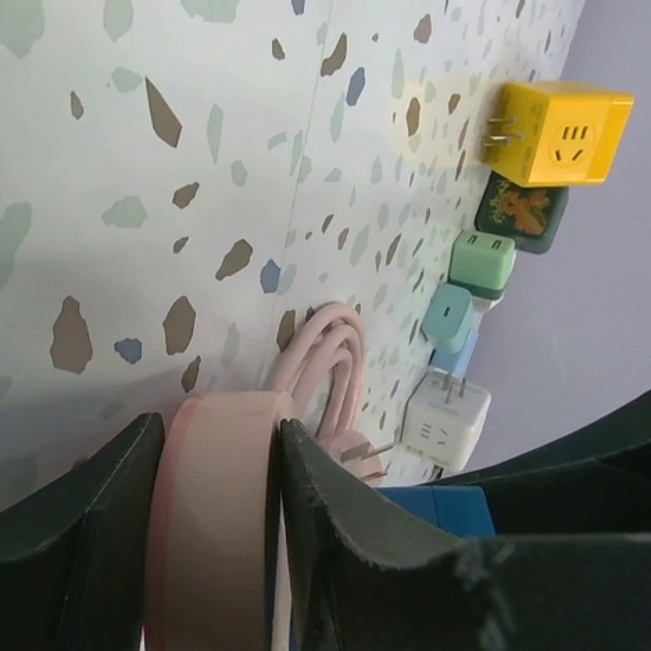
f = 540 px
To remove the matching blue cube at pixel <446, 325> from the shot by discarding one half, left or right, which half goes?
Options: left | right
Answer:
right
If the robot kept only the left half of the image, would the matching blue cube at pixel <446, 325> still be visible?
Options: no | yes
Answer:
no
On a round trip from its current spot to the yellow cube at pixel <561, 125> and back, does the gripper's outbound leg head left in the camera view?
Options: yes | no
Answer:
no
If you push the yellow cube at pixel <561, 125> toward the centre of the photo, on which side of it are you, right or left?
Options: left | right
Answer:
right
